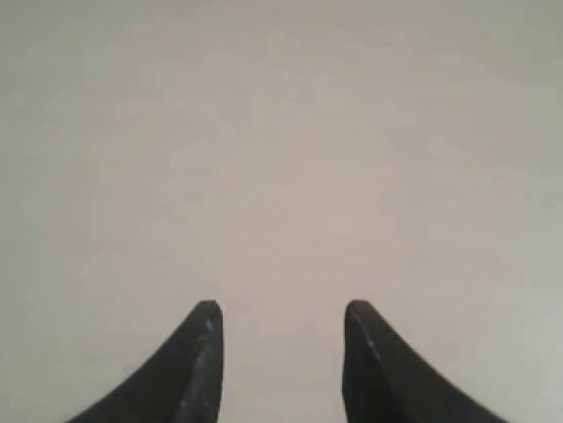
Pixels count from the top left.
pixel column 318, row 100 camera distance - 41.9 centimetres
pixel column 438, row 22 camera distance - 45.9 centimetres
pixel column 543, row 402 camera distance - 33.0 centimetres
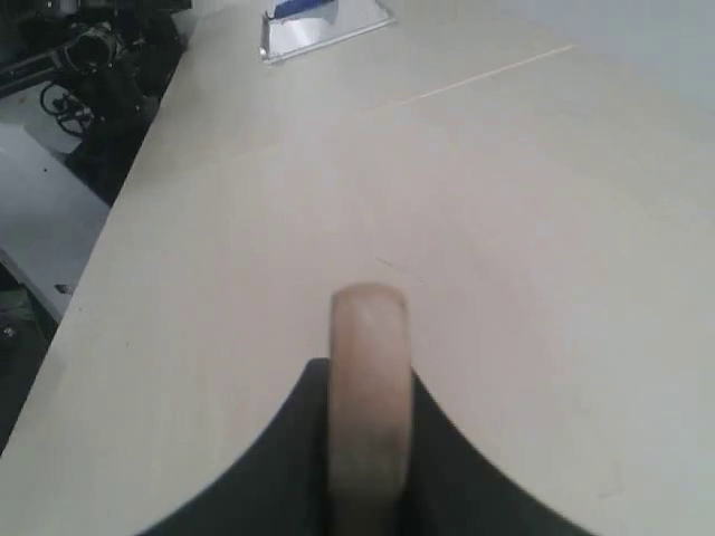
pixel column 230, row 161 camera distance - 81.2 centimetres
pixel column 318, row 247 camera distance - 56.6 centimetres
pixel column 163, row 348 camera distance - 50.3 centimetres
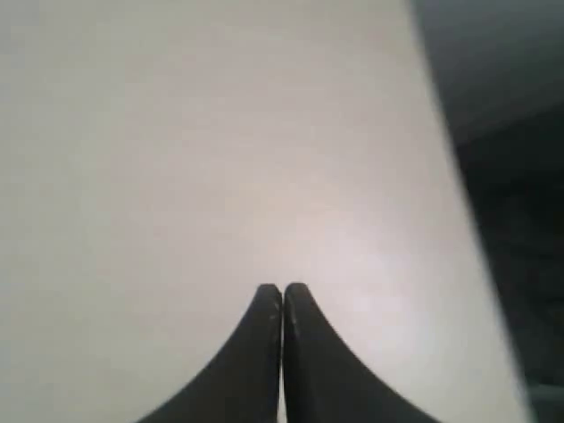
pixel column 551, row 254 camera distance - 127.4 centimetres
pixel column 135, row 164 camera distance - 32.6 centimetres
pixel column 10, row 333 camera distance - 26.3 centimetres
